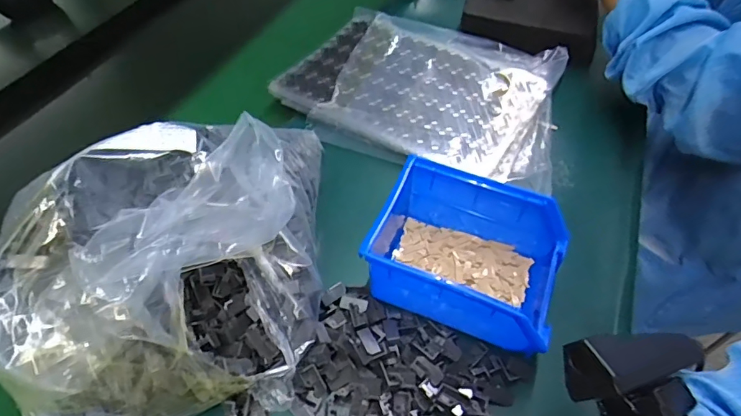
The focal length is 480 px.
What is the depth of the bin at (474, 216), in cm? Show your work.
Edge pixels: (370, 228), (555, 284)
Real size ~ 14.8 cm
Size in the image = sqrt((555 - 370)**2 + (284 - 228)**2) = 193 px
Depth = focal length * real size / size in the image = 480 * 14.8 / 193 = 36.8 cm
